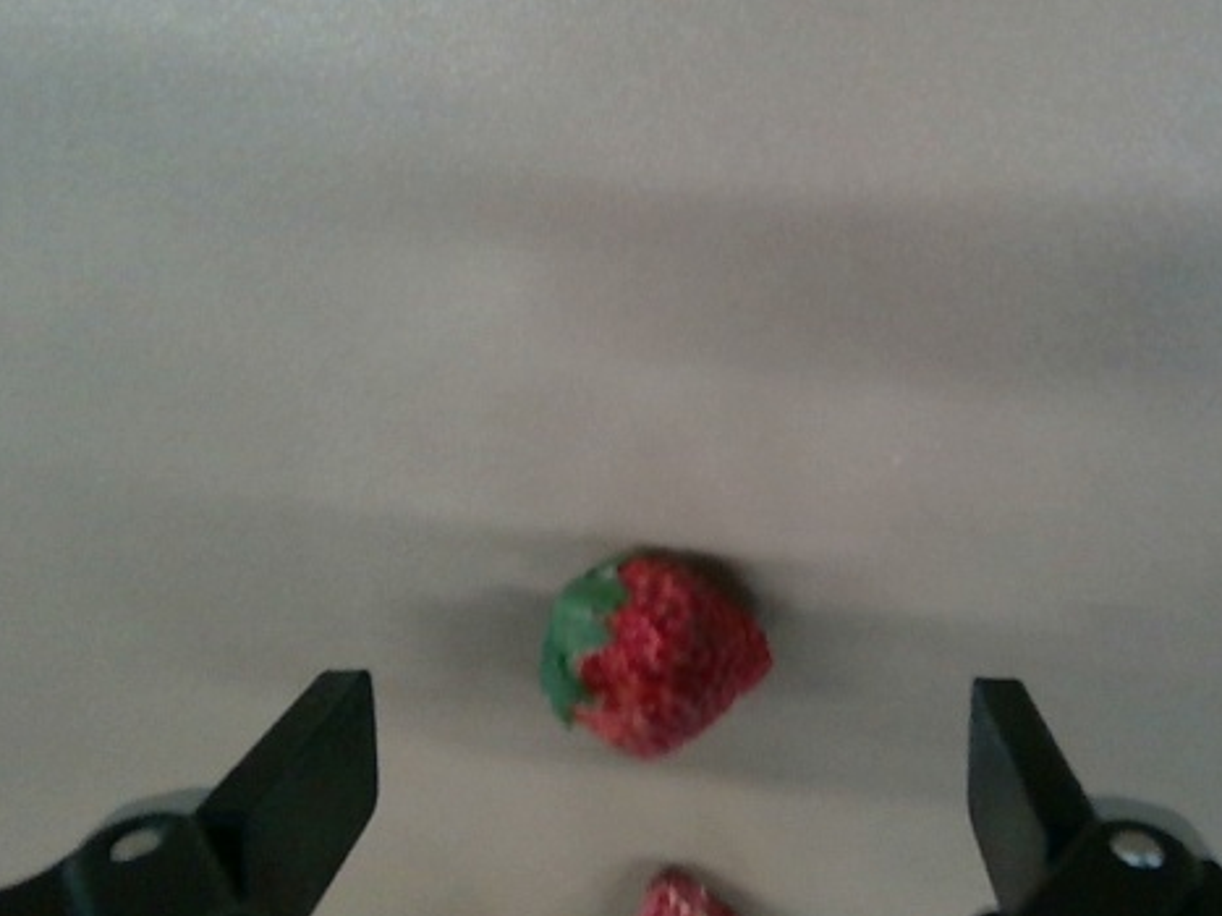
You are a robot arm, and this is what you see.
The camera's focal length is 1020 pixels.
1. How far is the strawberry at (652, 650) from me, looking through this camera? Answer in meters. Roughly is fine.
0.16
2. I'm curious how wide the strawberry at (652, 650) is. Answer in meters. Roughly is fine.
0.03
